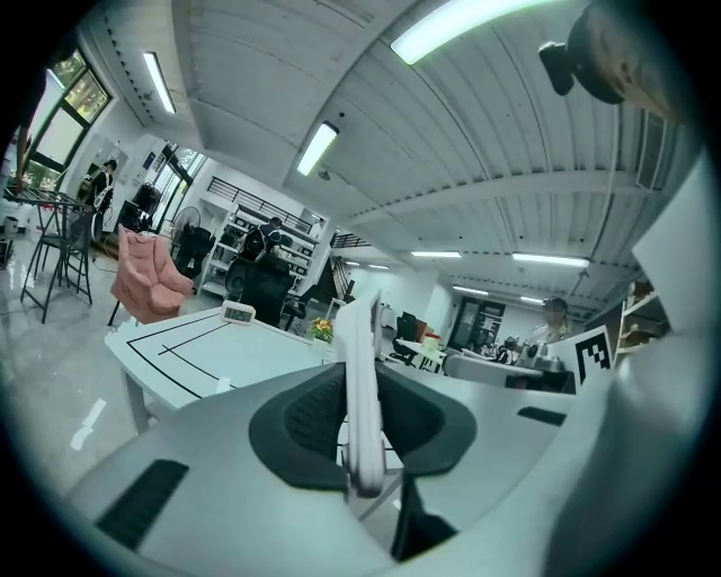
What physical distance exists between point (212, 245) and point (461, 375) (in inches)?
131.76

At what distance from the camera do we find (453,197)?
205.2cm

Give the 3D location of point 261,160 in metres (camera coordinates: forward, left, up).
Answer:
(2.601, 1.862, 2.385)

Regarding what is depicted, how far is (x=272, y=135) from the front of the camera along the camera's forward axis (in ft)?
6.282

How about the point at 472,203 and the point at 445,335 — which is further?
the point at 445,335

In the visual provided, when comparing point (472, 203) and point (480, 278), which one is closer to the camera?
point (472, 203)

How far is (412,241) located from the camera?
422.3 cm

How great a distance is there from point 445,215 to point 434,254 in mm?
928

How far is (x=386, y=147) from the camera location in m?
1.761

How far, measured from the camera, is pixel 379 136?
5.388ft

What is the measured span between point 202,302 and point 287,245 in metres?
1.887

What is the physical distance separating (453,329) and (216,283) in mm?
6534

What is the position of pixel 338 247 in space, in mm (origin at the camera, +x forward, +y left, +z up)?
(5054, 600, 1104)

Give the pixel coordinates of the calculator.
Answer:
[358, 371]

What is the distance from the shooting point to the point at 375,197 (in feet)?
9.800

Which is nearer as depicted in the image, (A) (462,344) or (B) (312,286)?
(B) (312,286)

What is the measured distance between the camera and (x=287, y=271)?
5.705 feet

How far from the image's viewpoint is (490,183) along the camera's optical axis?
152.7cm
